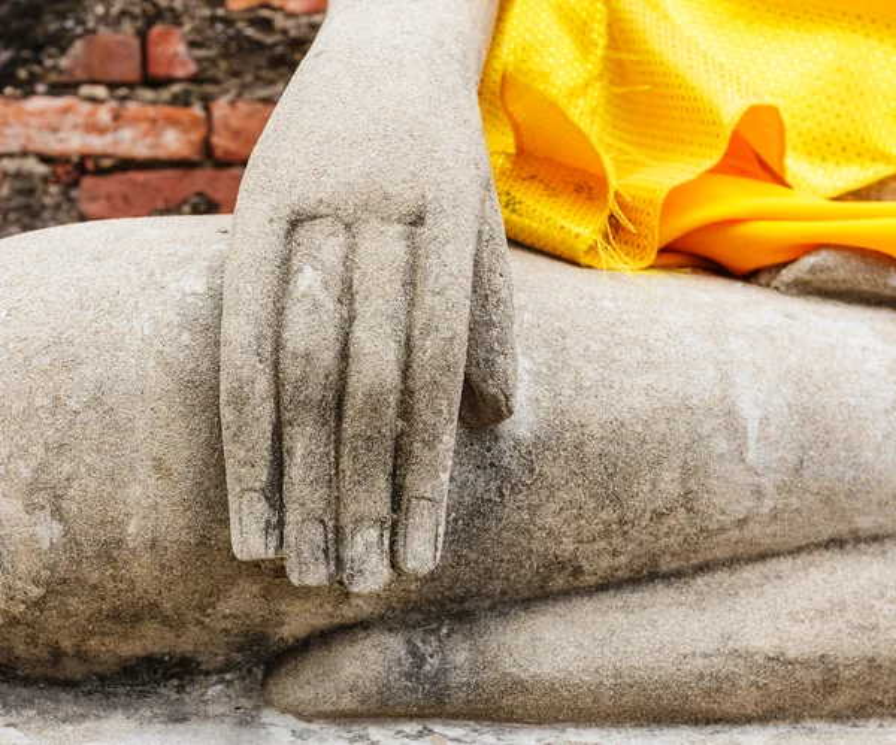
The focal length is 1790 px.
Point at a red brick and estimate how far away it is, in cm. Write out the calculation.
Location: (156, 191)
Edges: (78, 199), (239, 181)
Apparent size = sqrt((239 - 78)^2 + (199 - 181)^2) = 162 px
Actual size ≈ 20.0 cm
Distance from the camera = focal length * actual size / apparent size = 1790 * 20.0 / 162 = 221.0 cm
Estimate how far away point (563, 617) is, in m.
1.382
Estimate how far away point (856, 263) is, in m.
1.521
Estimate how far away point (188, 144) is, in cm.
219.5
